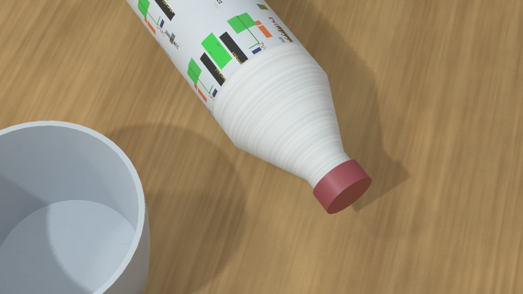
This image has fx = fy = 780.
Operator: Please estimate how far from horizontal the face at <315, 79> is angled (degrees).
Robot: around 43°
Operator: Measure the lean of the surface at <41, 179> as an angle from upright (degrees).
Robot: around 8°
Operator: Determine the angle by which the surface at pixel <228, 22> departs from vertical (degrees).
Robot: around 84°
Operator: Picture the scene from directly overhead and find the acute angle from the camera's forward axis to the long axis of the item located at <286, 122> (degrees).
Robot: around 33°
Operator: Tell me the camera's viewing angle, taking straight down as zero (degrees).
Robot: around 28°
